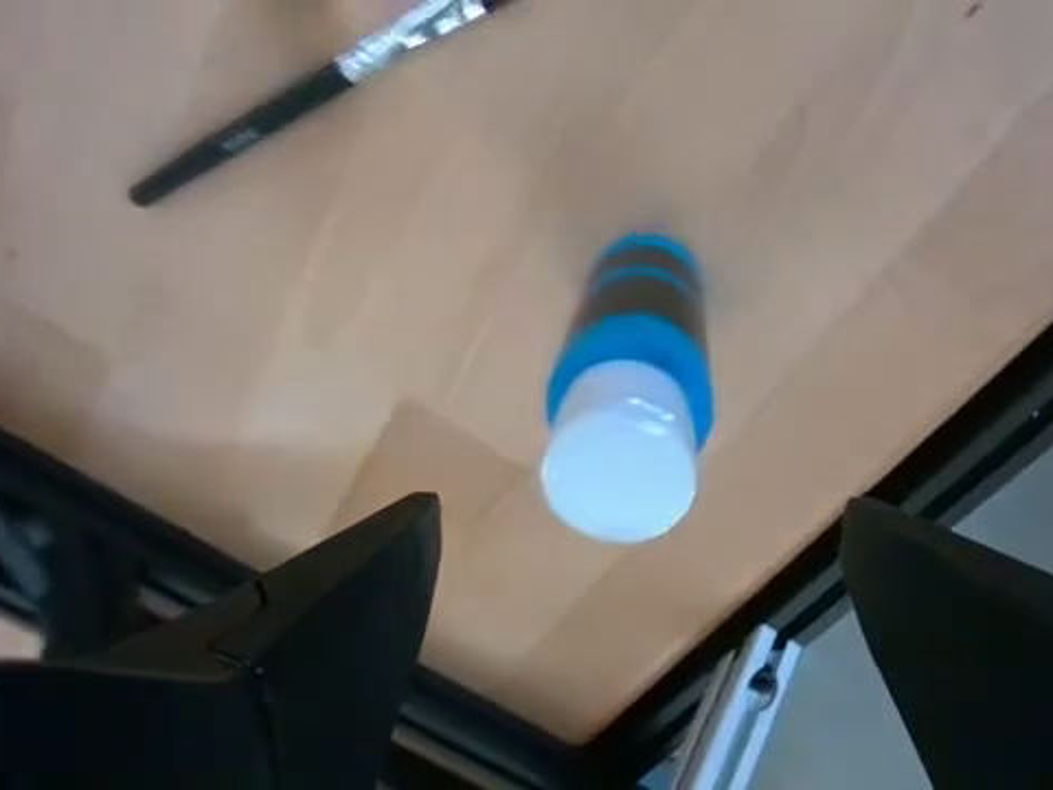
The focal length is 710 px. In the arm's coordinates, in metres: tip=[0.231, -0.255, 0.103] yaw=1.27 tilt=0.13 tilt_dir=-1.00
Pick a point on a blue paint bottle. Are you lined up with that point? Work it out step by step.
Blue paint bottle: pixel (626, 396)
Where the gripper would land: (638, 484)
Error right in the picture ≈ -0.002 m
Error up in the picture ≈ 0.014 m
Picture right, in the arm's axes = (cos(yaw), sin(yaw)) = (cos(1.27), sin(1.27)) = (0.296, 0.955)
Picture up, in the arm's axes = (-sin(yaw), cos(yaw)) = (-0.955, 0.296)
Move = error right * picture right + error up * picture up = -0.002 * (0.296, 0.955) + 0.014 * (-0.955, 0.296) = (-0.014, 0.002) m
Goal = tip + move = (0.231, -0.255) + (-0.014, 0.002) = (0.217, -0.253) m
Length of the move = sqrt((-0.014)^2 + 0.002^2) = 0.014 m
Lined up (within 0.02 m)? 0.014 < 0.02, so yes
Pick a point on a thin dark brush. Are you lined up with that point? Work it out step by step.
Thin dark brush: pixel (306, 99)
Where the gripper would land: (638, 484)
Error right in the picture ≈ -0.092 m
Error up in the picture ≈ 0.056 m
Picture right, in the arm's axes = (cos(yaw), sin(yaw)) = (cos(1.27), sin(1.27)) = (0.296, 0.955)
Picture up, in the arm's axes = (-sin(yaw), cos(yaw)) = (-0.955, 0.296)
Move = error right * picture right + error up * picture up = -0.092 * (0.296, 0.955) + 0.056 * (-0.955, 0.296) = (-0.081, -0.071) m
Goal = tip + move = (0.231, -0.255) + (-0.081, -0.071) = (0.150, -0.326) m
Length of the move = sqrt((-0.081)^2 + (-0.071)^2) = 0.108 m
Lined up (within 0.02 m)? 0.108 >= 0.02, so no
